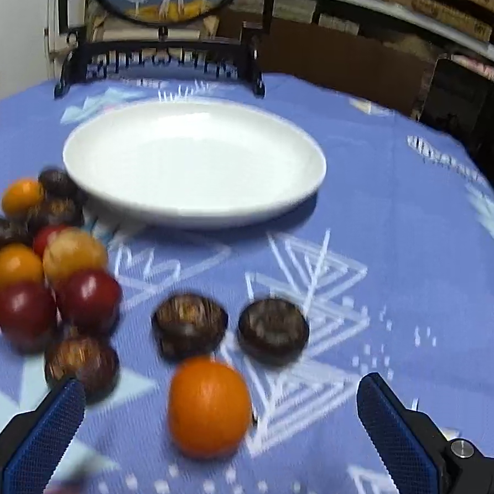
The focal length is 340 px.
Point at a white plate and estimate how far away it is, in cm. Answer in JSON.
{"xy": [185, 163], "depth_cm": 32.8}
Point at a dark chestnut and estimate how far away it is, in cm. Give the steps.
Position in the image: (191, 323)
Edges: (153, 331), (227, 316)
Size in pixels = √((227 - 153)² + (331 - 316)²) = 76 px
True size ≈ 4.2 cm
Depth = focal length · true size / size in pixels = 340 · 4.2 / 76 = 18.8 cm
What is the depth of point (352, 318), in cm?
21.8
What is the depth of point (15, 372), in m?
0.163
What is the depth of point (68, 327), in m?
0.186
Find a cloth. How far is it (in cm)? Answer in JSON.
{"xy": [403, 258], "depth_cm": 26.9}
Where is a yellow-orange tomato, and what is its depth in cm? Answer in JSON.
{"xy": [209, 400], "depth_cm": 13.0}
